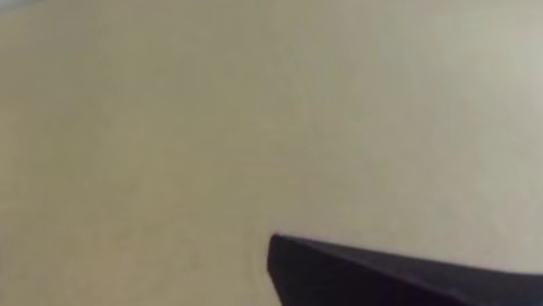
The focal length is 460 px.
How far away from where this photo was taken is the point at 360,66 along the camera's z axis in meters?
0.407

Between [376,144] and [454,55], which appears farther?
[454,55]

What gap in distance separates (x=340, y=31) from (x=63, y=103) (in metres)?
0.273

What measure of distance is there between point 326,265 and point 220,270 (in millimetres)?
216

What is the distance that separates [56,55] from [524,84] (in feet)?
1.547

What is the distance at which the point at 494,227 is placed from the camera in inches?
12.20

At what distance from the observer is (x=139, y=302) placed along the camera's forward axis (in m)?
0.278

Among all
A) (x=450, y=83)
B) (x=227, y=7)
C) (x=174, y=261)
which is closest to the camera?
(x=174, y=261)

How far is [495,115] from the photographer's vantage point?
37.2cm

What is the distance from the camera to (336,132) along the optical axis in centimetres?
36.2

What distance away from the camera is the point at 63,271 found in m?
0.288

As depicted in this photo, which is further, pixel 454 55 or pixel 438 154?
pixel 454 55

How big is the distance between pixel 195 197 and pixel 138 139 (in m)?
0.074

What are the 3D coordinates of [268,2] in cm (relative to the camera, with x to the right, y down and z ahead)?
(0.2, -15.6, 46.7)

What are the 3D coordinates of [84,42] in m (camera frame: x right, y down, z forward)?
(-0.190, -0.116, 0.439)

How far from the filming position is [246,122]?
369 mm

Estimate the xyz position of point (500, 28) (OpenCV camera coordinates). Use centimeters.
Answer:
(25.8, -12.4, 44.4)

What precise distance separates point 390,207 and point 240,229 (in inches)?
4.23

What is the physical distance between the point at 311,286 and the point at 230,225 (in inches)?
8.84

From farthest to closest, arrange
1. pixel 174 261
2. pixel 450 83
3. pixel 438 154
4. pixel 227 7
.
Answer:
pixel 227 7 > pixel 450 83 > pixel 438 154 > pixel 174 261

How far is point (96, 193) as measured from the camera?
328mm

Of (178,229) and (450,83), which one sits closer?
(178,229)

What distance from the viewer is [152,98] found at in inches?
15.28
